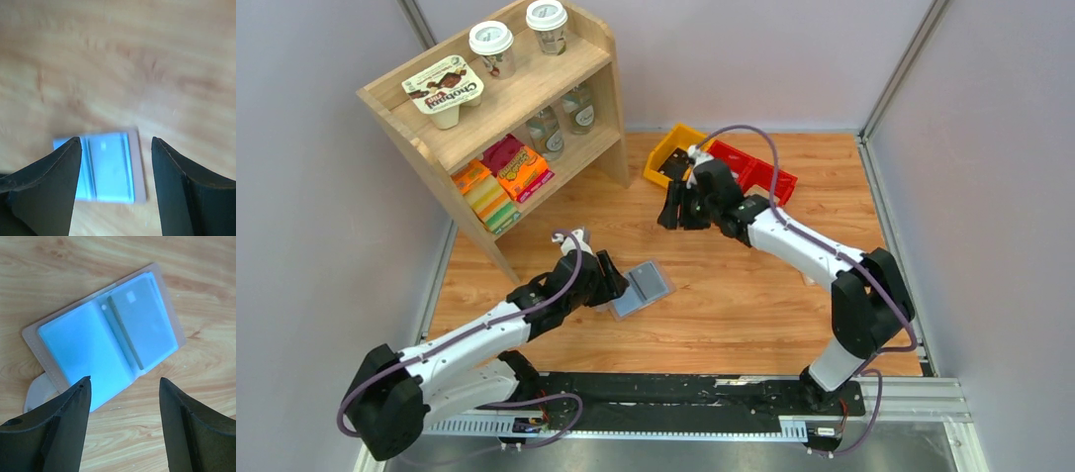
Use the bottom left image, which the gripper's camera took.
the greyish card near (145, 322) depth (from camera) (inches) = 9.0
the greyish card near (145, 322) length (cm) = 8.9
